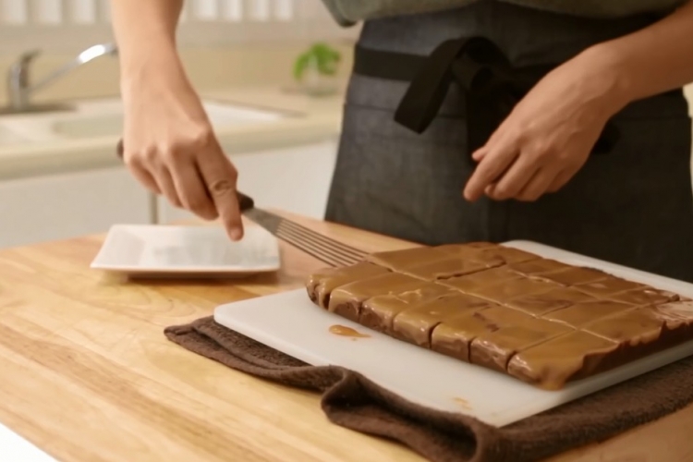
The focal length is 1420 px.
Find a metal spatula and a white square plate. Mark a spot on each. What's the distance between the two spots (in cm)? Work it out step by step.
Metal spatula: at (294, 232), depth ~ 150.7 cm
White square plate: at (187, 250), depth ~ 152.1 cm
Difference across the image ~ 11.7 cm
Depth difference = 152.1 - 150.7 = 1.4 cm
Straight-line distance = sqrt(difference across the image**2 + depth difference**2) = sqrt(11.7**2 + 1.4**2) = 11.8 cm
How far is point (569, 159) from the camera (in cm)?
149.4
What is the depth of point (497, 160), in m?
1.48
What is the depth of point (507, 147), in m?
1.47
